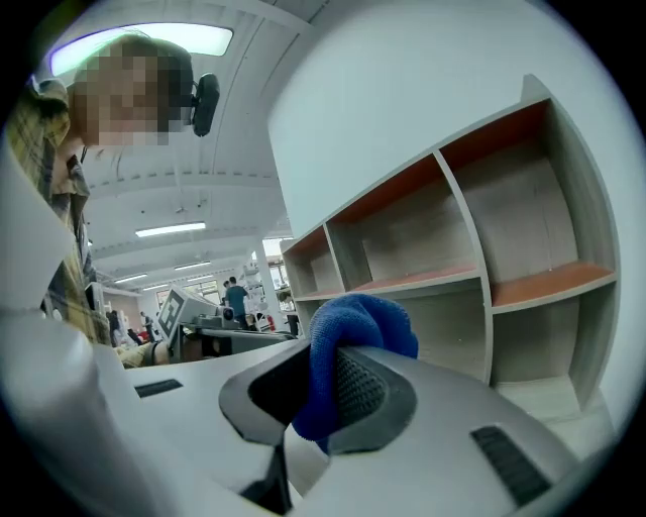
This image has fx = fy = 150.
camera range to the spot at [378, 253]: 46 cm.
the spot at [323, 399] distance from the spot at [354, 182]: 54 cm.
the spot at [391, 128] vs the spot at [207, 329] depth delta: 21 cm.
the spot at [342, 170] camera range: 50 cm.
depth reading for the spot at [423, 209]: 33 cm.
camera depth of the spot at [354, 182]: 47 cm.
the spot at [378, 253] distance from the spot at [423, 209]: 18 cm.
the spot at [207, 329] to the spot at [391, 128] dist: 60 cm.
